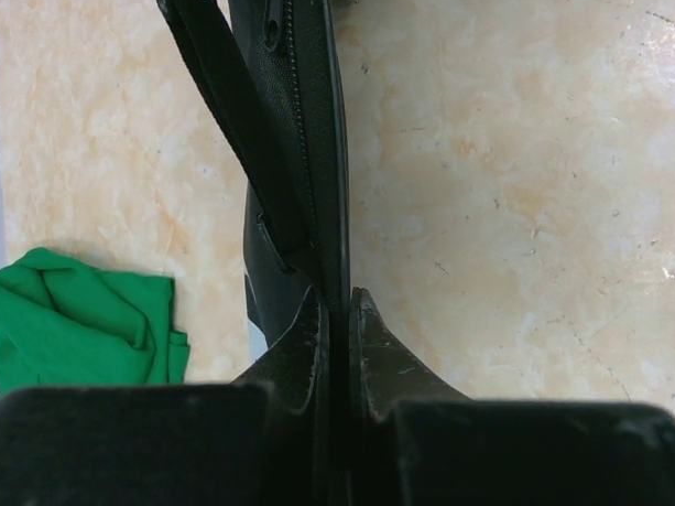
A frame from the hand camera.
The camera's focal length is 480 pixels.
1. Approach-axis distance from fingertips to the black strap, please. [m]
Roughly 0.039 meters.
2. Is the gripper going to be short of the green cloth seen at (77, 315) even after moving 0.2 meters in the direction it points? Answer yes or no.
no
3. How much do the fingers need to go left or right to get in line with the green cloth? [m]
About 0.227 meters left, I think.
4. Relative to the TCP, is the black strap off to the right? Answer yes or no.
no
